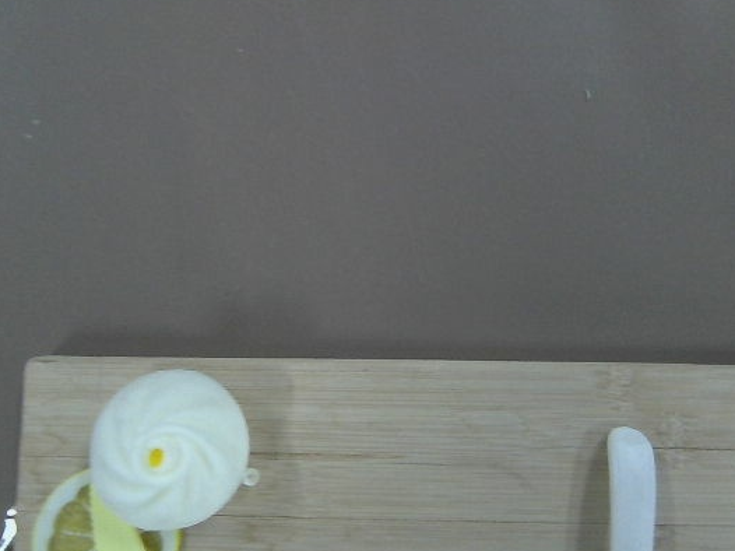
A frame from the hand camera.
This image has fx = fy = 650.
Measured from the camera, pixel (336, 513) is 26 cm away.
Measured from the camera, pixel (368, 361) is 27 cm away.
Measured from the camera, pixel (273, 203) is 29 cm away.
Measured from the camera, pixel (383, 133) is 30 cm away.
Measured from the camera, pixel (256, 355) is 28 cm away.
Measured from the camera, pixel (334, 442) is 27 cm away.
